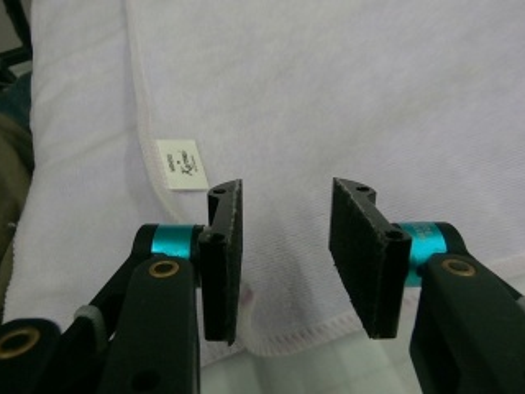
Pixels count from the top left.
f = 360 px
Hey, how wide's the small white label in centimeters? I'd put it at 1.7 cm.
From where this photo was taken, how far away is the small white label in centimeters? The camera is 16.1 cm from the small white label.
